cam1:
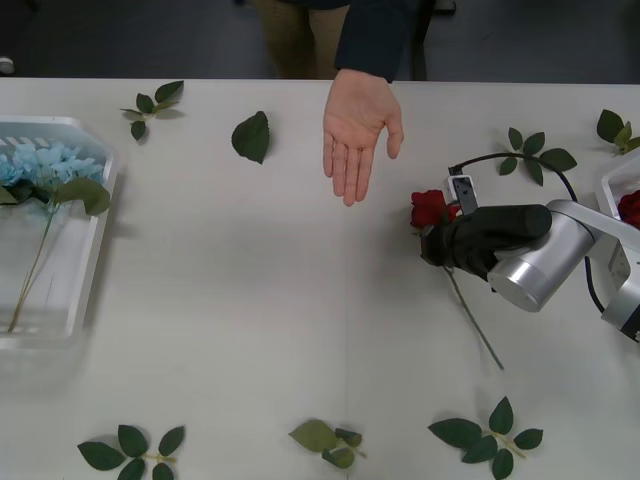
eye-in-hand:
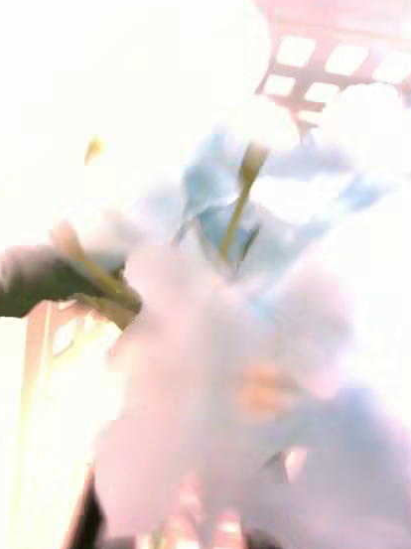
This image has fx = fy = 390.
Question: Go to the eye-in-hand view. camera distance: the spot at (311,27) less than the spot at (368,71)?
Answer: yes

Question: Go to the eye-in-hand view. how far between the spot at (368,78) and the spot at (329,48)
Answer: 32 millimetres

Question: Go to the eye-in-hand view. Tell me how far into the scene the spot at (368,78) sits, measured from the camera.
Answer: 184 millimetres

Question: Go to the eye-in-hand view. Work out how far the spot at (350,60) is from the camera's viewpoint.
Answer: 171 millimetres

